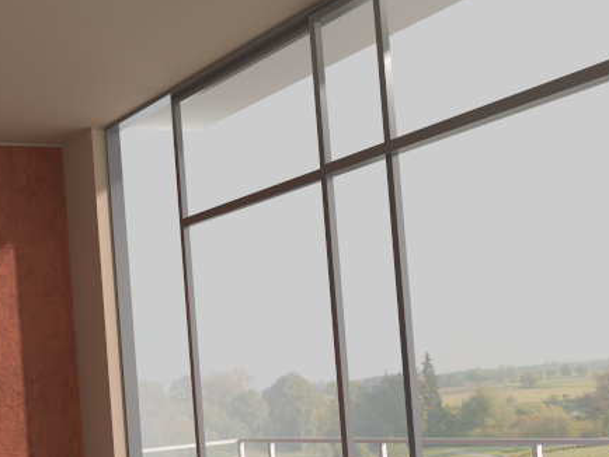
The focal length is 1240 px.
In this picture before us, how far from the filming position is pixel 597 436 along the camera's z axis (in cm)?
2363

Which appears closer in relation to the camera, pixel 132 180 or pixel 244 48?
pixel 244 48

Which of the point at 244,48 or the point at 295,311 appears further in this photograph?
the point at 295,311

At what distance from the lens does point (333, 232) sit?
225 inches

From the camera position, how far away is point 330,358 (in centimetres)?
2477

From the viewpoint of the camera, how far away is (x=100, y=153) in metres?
8.14

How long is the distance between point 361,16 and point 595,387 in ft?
62.2

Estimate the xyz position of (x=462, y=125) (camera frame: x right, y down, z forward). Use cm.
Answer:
(61, -40, 483)

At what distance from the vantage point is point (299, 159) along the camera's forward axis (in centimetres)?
2531

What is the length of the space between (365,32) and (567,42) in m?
19.0

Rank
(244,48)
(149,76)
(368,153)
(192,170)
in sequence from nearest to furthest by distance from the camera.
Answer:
(368,153) → (244,48) → (149,76) → (192,170)

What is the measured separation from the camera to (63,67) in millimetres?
6663

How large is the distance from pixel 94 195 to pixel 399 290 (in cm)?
334

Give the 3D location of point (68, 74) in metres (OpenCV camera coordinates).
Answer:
(-1.25, -0.81, 6.81)

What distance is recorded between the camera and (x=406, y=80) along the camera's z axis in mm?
25072

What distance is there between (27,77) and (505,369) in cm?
1846

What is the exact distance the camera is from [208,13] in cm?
586

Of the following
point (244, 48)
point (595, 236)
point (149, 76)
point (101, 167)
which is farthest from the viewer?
point (595, 236)

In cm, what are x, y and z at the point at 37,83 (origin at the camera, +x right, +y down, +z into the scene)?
(-144, -78, 695)

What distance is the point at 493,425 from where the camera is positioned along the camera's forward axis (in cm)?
2404

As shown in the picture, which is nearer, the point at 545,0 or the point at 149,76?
the point at 149,76

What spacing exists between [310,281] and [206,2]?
19433 millimetres

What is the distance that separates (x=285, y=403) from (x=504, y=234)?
18.1 ft
